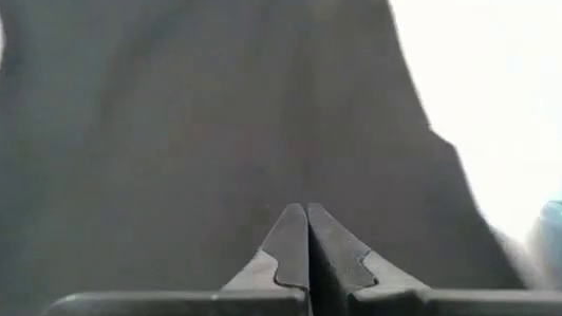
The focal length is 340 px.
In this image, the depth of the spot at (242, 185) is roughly 18.5 cm.
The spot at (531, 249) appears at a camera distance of 17.9 cm.
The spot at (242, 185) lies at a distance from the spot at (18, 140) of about 13.3 cm.
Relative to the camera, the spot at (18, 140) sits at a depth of 19.1 cm.
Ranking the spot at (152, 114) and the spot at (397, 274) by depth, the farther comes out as the spot at (152, 114).
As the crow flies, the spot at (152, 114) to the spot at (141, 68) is 3.7 cm.
